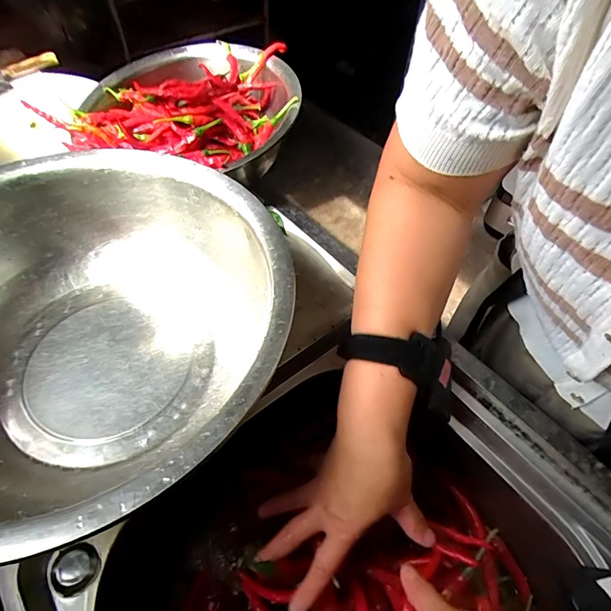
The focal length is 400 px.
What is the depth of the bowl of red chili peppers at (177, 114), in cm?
52.6
